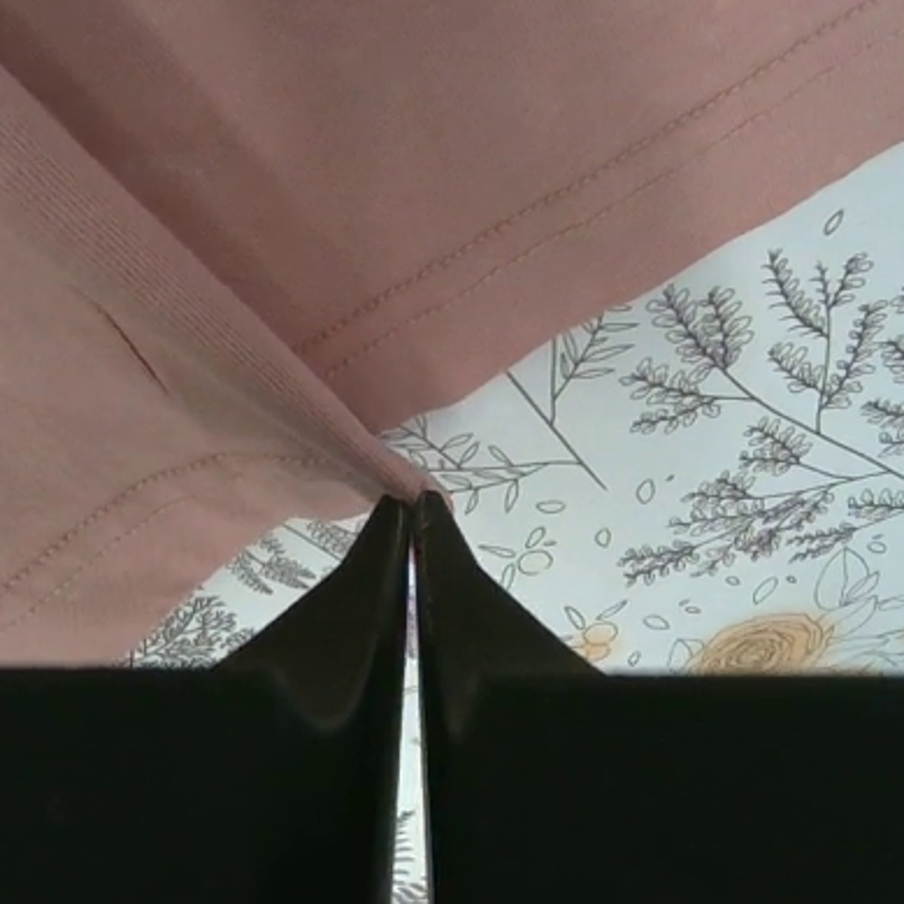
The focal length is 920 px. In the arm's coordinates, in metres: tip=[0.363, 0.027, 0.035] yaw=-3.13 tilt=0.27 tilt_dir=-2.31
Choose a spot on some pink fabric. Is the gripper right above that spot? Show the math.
Pink fabric: at (135, 159)
Going straight down, the gripper lands at: (391, 428)
Error right in the picture ≈ -0.035 m
Error up in the picture ≈ 0.053 m
Picture right, in the arm's axes = (cos(yaw), sin(yaw)) = (cos(-3.13), sin(-3.13)) = (-1.000, -0.012)
Picture up, in the arm's axes = (-sin(yaw), cos(yaw)) = (0.012, -1.000)
Move = error right * picture right + error up * picture up = -0.035 * (-1.000, -0.012) + 0.053 * (0.012, -1.000) = (0.036, -0.053) m
Goal = tip + move = (0.363, 0.027) + (0.036, -0.053) = (0.399, -0.026) m
Length of the move = sqrt(0.036^2 + (-0.053)^2) = 0.064 m
Lined up (within 0.02 m)? 0.064 >= 0.02, so no
